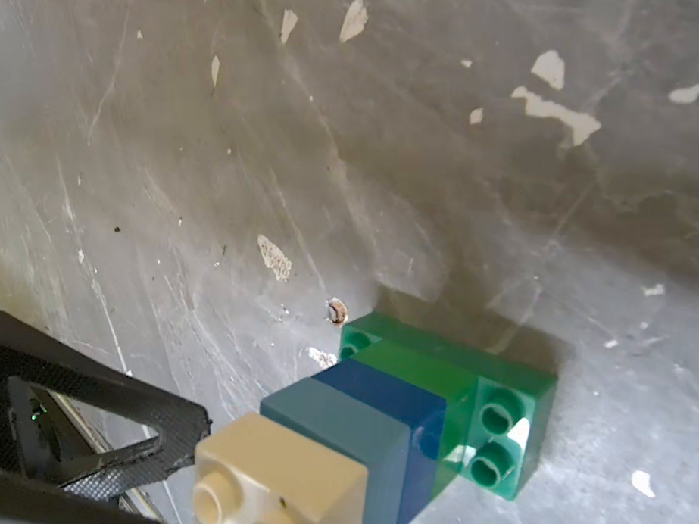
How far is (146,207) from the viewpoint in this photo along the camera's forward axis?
0.265 meters

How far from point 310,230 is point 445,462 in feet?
0.315

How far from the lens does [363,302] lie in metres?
0.198

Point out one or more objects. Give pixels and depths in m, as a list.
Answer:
- top white brick [277, 502]: 0.097 m

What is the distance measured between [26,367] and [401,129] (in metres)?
0.137

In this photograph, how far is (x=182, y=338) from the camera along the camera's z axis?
10.40 inches

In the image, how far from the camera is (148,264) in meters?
0.272

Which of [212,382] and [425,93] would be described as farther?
[212,382]

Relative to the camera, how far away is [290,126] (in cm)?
20.6

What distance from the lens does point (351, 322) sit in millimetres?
184

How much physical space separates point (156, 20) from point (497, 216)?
18.3cm

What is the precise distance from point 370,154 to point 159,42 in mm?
130

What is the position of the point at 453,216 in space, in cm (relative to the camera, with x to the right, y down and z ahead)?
(3.1, -1.3, 17.6)

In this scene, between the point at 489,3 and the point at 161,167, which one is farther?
the point at 161,167

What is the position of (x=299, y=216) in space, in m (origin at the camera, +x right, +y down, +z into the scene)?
(-0.021, -0.017, 0.209)

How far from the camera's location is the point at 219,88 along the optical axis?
22.4cm

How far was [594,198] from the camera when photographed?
0.155 metres

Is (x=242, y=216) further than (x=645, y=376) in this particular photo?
Yes
